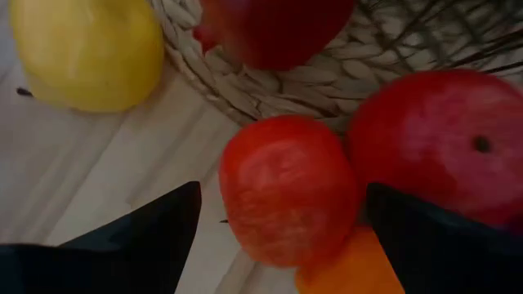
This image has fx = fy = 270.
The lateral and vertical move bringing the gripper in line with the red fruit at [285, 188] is 1 millimeter to the left and 3 millimeters up.
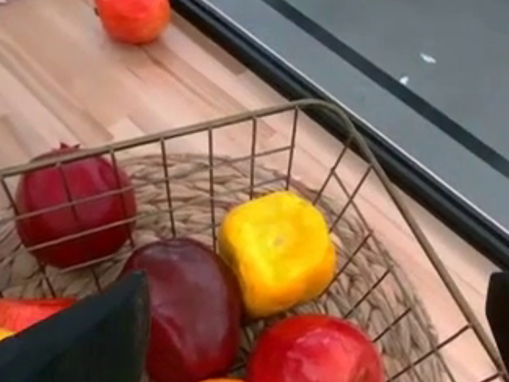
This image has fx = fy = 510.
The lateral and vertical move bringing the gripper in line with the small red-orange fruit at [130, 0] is 148 millimeters to the left and 66 millimeters up.
